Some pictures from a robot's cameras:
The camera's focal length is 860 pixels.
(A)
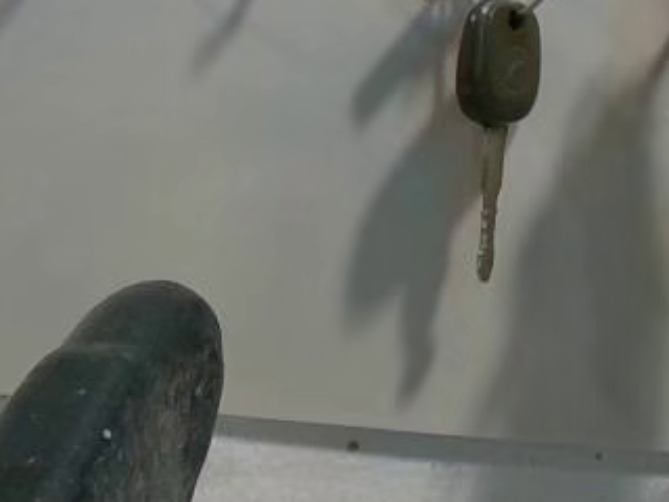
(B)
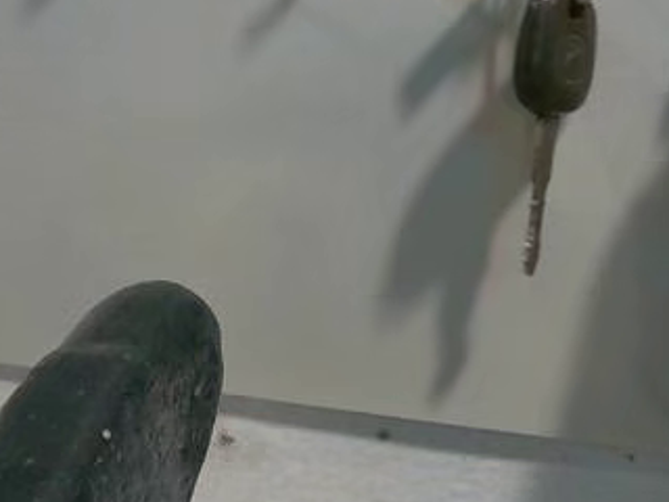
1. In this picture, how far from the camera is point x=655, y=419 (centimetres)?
26.7
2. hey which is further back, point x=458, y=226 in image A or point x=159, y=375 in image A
point x=458, y=226 in image A
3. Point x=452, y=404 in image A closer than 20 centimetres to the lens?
No
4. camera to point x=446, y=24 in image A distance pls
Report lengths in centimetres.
24.1
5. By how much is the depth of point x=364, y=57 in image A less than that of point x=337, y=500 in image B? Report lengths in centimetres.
4.2
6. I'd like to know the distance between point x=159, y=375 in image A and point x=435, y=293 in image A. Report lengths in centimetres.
18.7
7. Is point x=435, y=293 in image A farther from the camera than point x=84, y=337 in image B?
Yes
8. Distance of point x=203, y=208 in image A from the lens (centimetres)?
26.2
